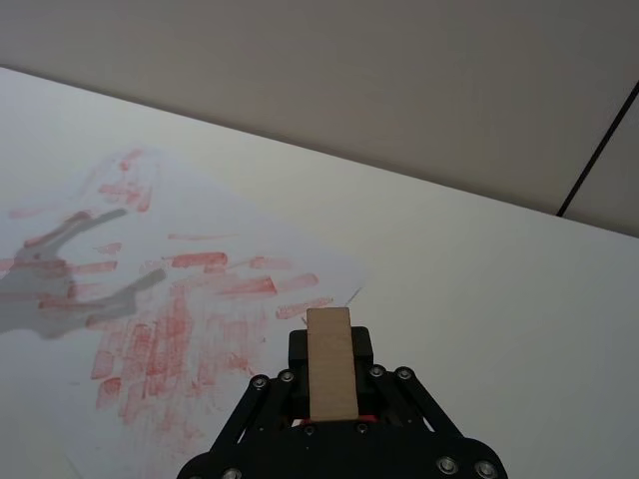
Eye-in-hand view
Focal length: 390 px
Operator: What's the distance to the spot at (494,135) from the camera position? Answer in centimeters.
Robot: approx. 33.3 cm
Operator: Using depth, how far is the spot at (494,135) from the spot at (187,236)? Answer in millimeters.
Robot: approx. 272 mm
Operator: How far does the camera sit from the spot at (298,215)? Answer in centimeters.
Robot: approx. 34.4 cm
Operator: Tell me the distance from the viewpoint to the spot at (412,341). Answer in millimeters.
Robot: approx. 261 mm
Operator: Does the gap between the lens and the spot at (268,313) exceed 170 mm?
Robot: yes
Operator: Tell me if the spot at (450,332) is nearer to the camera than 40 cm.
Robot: yes
